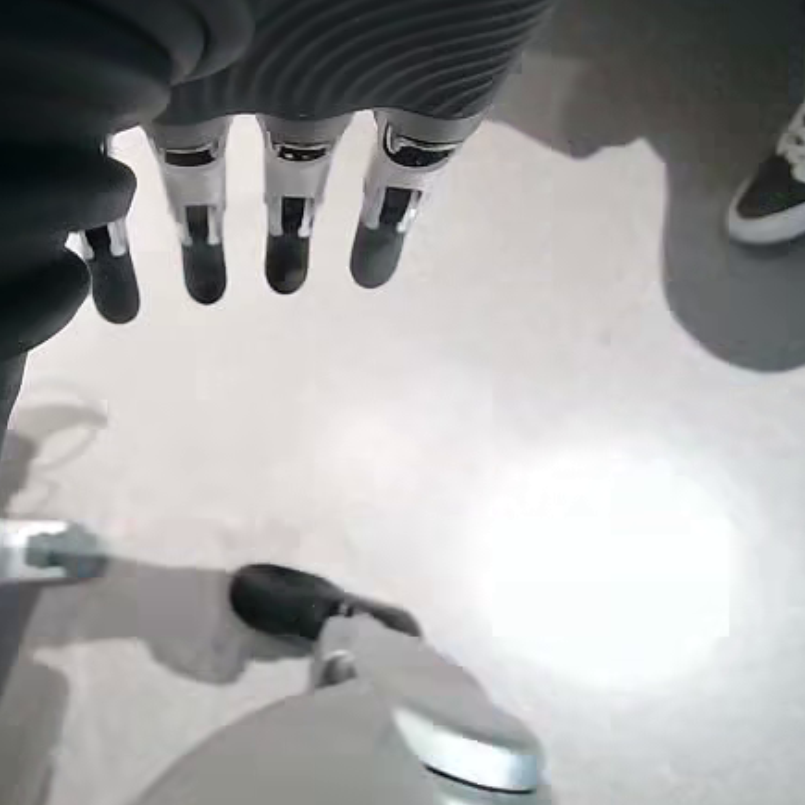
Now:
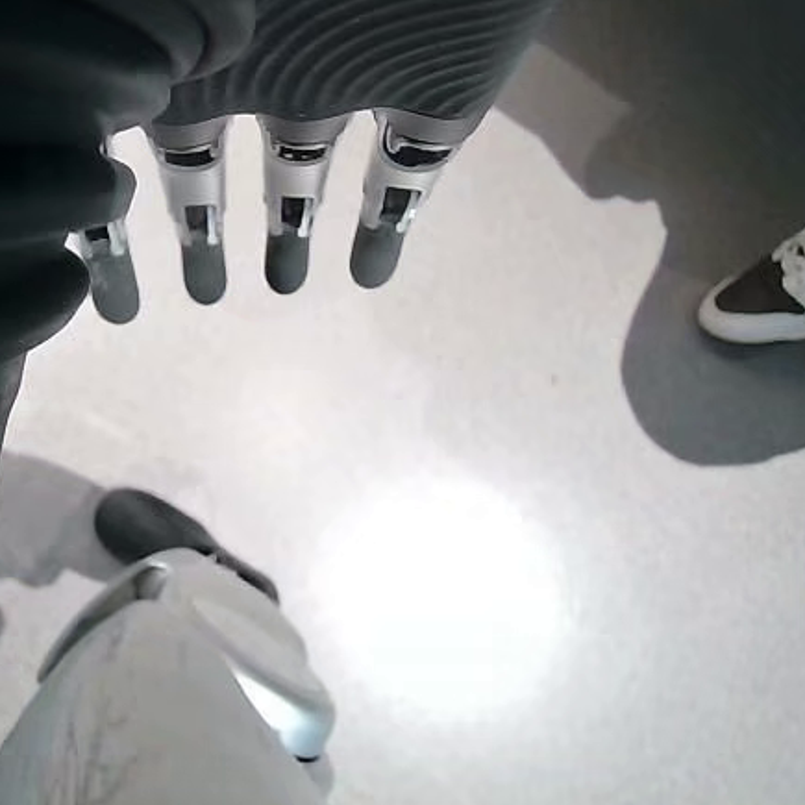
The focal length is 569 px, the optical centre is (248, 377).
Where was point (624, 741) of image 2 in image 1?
out of view
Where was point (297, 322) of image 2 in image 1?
[344, 367]
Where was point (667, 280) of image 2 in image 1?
[682, 209]
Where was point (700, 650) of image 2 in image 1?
out of view
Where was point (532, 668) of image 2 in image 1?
[686, 623]
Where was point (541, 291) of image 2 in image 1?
[560, 261]
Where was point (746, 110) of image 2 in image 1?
[701, 21]
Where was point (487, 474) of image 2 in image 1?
[571, 448]
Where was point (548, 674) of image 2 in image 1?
[705, 623]
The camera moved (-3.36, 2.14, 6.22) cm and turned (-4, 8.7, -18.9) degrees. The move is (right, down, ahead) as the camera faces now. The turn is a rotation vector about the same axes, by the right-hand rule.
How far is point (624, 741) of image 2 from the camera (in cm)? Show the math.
In image 1: out of view, so can't triangulate
Estimated depth ≈ 54.5 cm
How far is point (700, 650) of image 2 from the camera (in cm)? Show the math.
In image 1: out of view, so can't triangulate
Estimated depth ≈ 55.6 cm
